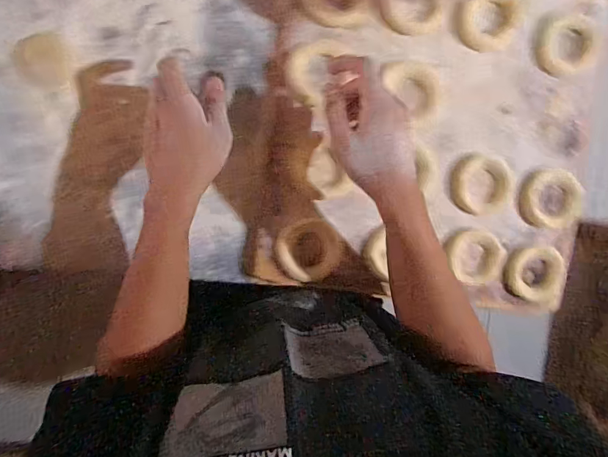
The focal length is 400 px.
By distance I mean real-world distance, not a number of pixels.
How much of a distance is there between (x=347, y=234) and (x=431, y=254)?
5.68 inches

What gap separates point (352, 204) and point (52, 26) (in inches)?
15.78

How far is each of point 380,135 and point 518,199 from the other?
0.282 m

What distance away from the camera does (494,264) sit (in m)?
0.538

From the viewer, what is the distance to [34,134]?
1.535 ft

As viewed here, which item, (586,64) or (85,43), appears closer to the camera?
(85,43)

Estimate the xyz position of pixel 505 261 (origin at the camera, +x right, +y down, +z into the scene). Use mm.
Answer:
(273, 45, 539)

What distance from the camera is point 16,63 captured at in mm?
442

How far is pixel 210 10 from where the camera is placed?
48.0 centimetres

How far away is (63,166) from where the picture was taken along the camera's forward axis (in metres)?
0.477

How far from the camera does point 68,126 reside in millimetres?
471

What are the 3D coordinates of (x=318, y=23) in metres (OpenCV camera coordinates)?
(0.017, -0.245, 0.477)

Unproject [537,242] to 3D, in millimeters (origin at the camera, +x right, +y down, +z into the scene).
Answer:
(316, 19, 539)

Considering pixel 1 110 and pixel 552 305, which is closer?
pixel 1 110

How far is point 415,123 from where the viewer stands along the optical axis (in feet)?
1.646

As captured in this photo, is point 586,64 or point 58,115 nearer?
point 58,115

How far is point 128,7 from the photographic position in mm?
464

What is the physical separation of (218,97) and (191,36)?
0.141m

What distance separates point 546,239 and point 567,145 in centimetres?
12.7

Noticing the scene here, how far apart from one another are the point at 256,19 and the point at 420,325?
0.405 meters

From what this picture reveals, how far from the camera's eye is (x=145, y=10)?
46.8cm
